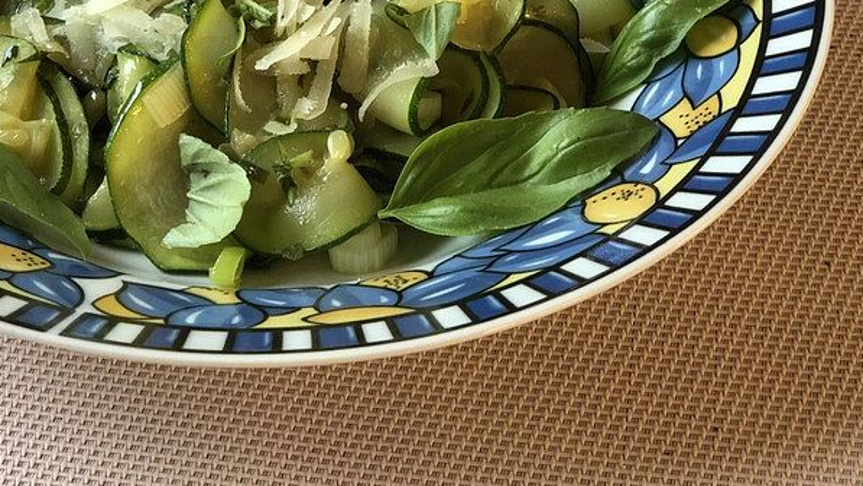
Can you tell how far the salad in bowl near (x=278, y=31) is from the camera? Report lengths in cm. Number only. 42.3
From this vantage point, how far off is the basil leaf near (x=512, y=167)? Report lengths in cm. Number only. 40.9
